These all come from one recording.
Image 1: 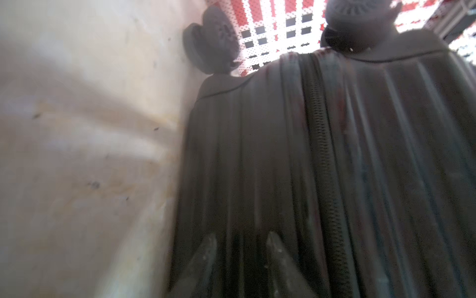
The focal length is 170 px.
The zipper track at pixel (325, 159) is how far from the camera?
0.096 m
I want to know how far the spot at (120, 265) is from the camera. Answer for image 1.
0.091 m
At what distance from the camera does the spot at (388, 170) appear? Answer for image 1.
0.088 m
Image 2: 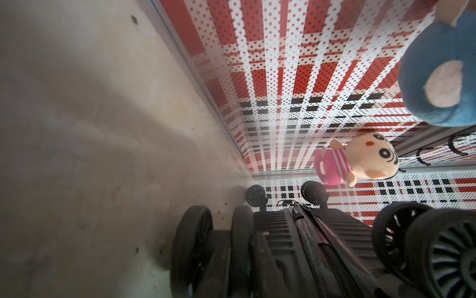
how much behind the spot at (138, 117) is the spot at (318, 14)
0.090 m
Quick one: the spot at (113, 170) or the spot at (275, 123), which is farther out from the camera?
the spot at (275, 123)
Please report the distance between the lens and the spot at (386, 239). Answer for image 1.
0.078 m
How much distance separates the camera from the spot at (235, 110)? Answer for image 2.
0.341 m
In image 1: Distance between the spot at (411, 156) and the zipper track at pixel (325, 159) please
0.041 m
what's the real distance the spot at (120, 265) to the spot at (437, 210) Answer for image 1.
0.161 m
